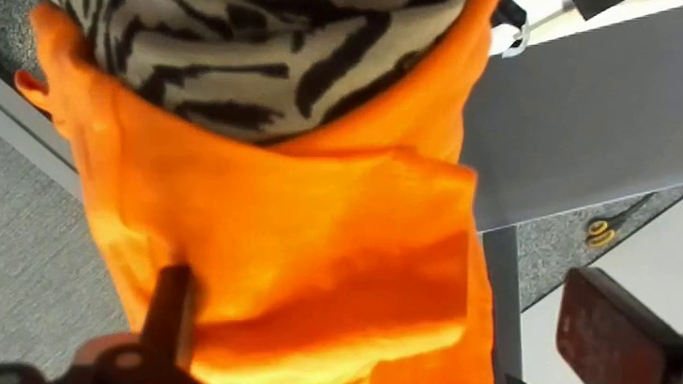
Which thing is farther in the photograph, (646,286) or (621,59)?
(646,286)

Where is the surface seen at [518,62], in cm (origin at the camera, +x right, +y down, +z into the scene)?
(15.3, -11.4, 63.4)

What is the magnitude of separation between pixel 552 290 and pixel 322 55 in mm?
1815

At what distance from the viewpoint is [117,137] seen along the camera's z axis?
0.500ft

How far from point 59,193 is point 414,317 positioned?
1.384m

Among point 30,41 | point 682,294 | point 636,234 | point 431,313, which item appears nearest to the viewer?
point 431,313

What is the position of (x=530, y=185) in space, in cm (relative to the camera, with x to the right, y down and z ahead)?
(18.2, -0.6, 70.3)

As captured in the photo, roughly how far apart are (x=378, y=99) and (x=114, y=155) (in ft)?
0.202

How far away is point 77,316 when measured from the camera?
1.553 metres

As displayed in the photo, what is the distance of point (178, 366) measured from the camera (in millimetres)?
115

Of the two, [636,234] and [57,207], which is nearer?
[57,207]

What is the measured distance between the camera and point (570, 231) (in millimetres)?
1775

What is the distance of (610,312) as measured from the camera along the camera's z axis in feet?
0.490

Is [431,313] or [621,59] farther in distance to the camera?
[621,59]

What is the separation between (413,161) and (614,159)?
59.3 centimetres

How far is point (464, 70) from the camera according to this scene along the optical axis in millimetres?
169

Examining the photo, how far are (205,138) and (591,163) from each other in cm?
61.5

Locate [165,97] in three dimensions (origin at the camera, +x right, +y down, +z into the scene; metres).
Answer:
(-0.039, -0.021, 0.150)

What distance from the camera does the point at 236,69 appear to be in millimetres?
148

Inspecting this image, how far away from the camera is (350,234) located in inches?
6.49

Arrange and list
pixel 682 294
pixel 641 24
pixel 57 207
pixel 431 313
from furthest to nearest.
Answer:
pixel 682 294
pixel 57 207
pixel 641 24
pixel 431 313

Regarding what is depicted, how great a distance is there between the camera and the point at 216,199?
15.3 centimetres

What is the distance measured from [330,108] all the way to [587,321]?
73 mm
